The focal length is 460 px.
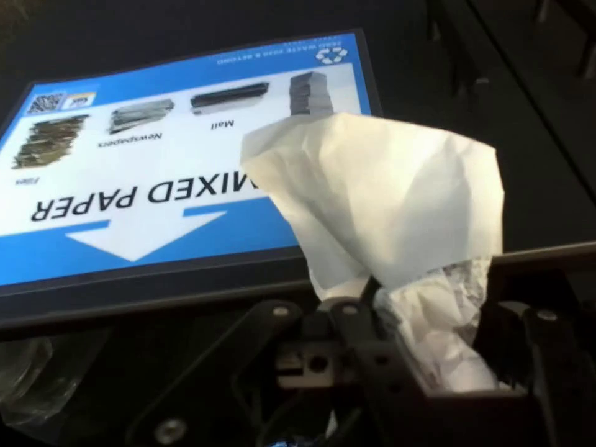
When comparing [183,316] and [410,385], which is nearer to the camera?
[410,385]

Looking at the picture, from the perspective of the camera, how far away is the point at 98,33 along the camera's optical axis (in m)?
0.462

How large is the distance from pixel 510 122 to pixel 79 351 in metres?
0.386

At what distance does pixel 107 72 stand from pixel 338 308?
1.186 feet

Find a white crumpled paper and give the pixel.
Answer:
[389, 192]

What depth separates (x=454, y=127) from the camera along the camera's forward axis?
0.274 metres

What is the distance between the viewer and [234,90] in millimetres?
344

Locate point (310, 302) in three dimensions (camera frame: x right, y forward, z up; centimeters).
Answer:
(0.6, 22.5, -3.9)

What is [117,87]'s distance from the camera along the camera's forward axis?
38.0 centimetres

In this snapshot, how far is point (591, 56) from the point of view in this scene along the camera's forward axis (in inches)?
10.82

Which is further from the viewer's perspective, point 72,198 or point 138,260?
point 72,198

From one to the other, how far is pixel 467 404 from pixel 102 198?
0.259 m

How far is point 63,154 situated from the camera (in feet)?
1.080

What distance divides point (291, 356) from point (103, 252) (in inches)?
7.08

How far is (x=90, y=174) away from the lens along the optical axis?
1.008 feet

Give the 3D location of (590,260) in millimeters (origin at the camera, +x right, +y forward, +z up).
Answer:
(140, 213, -18)

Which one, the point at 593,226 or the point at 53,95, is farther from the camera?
the point at 53,95

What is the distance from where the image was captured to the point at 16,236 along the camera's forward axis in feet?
0.918
